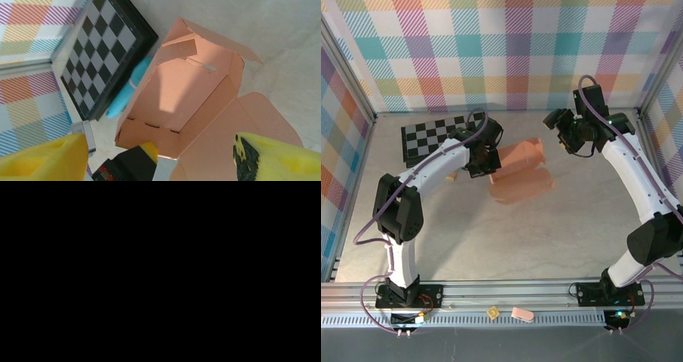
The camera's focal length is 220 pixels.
the box near [186, 89] fingertip range: 8 inches
